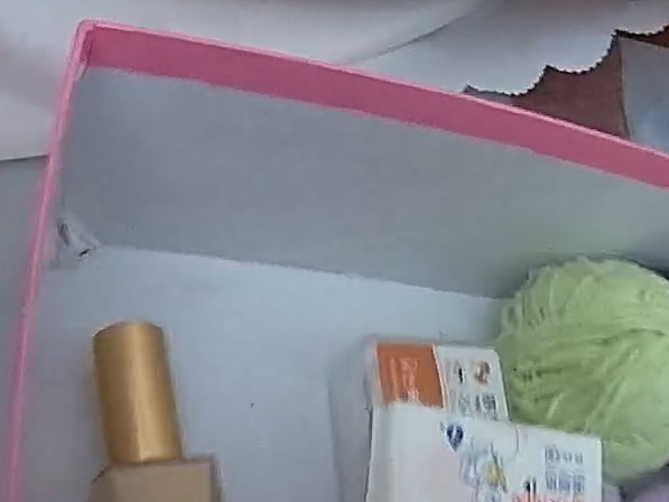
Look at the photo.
the gold cap - width	2.3 cm.
depth at the beige bottle	23.2 cm.
